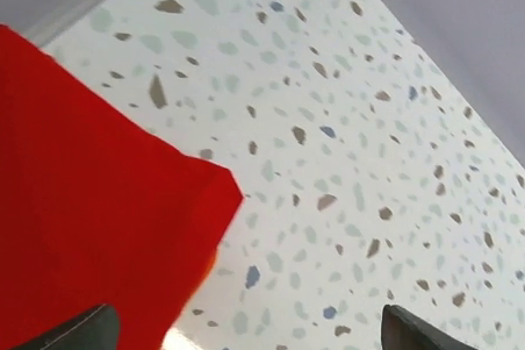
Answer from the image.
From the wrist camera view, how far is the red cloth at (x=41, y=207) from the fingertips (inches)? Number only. 8.7
